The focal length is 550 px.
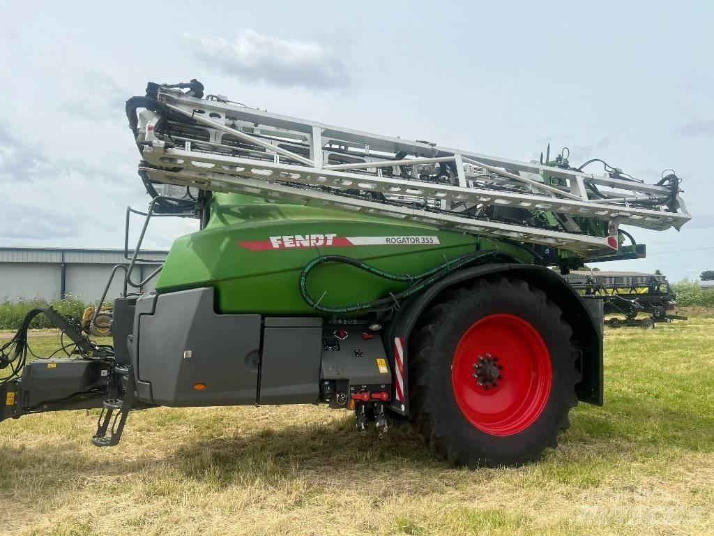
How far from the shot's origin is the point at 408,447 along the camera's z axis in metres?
4.75

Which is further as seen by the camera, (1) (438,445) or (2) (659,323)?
(2) (659,323)

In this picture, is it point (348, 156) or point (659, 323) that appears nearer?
point (348, 156)

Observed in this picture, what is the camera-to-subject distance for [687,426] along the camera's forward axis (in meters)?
5.40

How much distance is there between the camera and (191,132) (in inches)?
153

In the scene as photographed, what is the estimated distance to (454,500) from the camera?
11.5ft

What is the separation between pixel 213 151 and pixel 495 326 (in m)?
2.62

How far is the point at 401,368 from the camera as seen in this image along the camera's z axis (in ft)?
13.4

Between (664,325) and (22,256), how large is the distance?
30321 millimetres

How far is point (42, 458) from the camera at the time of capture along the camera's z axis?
4438mm

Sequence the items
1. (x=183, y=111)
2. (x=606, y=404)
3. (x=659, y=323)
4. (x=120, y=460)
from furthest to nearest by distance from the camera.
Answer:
1. (x=659, y=323)
2. (x=606, y=404)
3. (x=120, y=460)
4. (x=183, y=111)

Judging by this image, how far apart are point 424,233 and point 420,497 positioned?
2.08 metres

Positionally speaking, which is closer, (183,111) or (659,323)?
(183,111)

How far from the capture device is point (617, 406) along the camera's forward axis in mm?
6336

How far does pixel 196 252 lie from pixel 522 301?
8.38 ft

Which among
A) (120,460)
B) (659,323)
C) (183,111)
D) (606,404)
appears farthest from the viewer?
(659,323)

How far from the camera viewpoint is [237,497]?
351 centimetres

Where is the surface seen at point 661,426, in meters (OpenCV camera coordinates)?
(2.94, 1.53, 5.34)

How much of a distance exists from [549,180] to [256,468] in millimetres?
3680

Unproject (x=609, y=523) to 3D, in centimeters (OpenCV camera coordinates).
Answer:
(141, 143, 309)

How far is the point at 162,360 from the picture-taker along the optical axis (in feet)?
12.8

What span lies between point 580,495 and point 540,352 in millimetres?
1287

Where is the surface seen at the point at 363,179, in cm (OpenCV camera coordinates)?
(5, -65, 404)
